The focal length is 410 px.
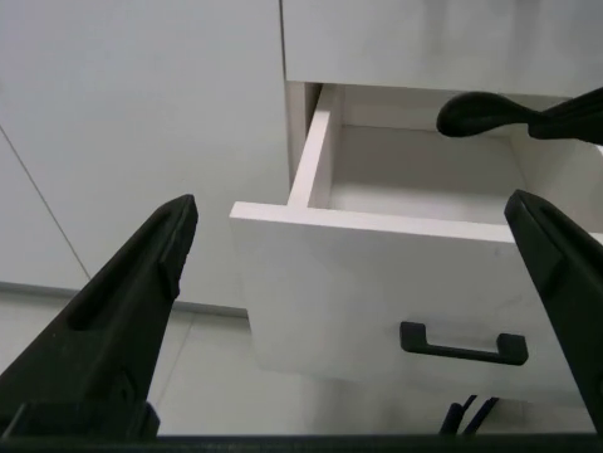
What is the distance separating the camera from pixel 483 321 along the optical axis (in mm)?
326

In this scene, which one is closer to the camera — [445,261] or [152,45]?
[445,261]

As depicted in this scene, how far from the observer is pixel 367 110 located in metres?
0.67

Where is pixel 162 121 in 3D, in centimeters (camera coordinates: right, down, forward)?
(-16.7, -12.7, 51.1)

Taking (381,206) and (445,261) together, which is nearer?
(445,261)

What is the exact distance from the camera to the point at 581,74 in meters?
0.40

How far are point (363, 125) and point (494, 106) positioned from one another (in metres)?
0.40

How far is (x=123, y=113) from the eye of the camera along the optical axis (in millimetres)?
514

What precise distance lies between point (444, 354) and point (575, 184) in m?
0.28

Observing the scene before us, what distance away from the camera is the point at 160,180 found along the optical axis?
573 millimetres

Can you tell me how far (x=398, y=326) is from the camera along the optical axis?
1.137ft

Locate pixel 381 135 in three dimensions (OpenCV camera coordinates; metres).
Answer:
(0.131, -0.149, 0.672)

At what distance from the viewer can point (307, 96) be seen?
0.48 metres

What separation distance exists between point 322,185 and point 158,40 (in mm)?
230

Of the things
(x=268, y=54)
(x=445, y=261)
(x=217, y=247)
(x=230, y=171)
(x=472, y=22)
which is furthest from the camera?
(x=217, y=247)

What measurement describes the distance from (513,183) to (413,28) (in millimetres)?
309

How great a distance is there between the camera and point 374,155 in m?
0.64

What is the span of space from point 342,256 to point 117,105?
362mm

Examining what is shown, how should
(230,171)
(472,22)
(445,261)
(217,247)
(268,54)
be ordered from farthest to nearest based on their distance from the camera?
(217,247) → (230,171) → (268,54) → (472,22) → (445,261)

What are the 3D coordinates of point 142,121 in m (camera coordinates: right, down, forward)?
(-0.193, -0.128, 0.516)

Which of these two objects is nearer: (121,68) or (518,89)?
(518,89)

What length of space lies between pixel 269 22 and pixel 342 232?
249 millimetres

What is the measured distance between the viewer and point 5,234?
0.71 meters
